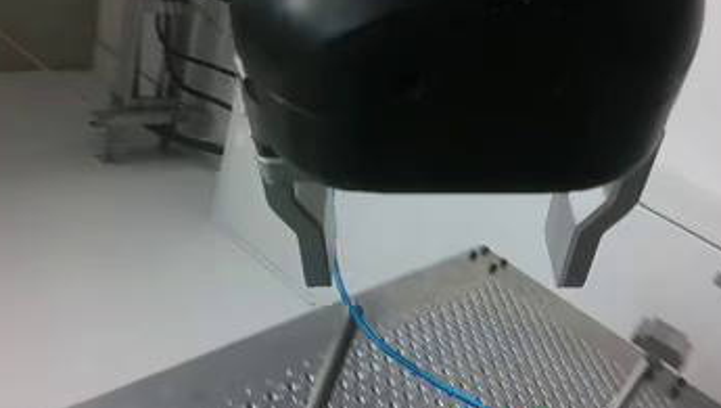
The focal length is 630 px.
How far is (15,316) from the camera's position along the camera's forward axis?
136.9 cm

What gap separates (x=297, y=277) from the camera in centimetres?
172.7

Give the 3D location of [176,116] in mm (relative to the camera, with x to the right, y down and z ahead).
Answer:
(-603, -287, 2157)

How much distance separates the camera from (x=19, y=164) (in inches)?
74.72

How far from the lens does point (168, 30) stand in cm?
203.1

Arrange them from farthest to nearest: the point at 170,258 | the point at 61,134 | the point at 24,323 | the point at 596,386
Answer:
the point at 61,134 > the point at 170,258 > the point at 24,323 > the point at 596,386

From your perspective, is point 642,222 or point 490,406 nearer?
point 490,406

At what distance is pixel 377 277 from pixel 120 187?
2.894 feet

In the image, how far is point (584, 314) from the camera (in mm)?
746

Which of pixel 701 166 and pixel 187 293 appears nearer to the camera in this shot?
pixel 701 166

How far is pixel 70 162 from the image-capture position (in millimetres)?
1993

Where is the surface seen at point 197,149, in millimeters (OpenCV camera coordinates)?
(-562, -186, 2255)

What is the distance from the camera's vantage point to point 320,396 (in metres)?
0.36

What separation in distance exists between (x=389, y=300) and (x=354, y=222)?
0.93 m

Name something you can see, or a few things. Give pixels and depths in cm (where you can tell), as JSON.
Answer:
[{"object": "cable", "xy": [419, 373]}, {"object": "small grey clip", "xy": [663, 342], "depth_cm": 50.4}, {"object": "upright post", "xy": [320, 404], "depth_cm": 36.5}]

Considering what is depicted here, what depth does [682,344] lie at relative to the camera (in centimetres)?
51.2

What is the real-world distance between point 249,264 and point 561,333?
1.23 metres

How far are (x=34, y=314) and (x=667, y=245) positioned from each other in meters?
1.28
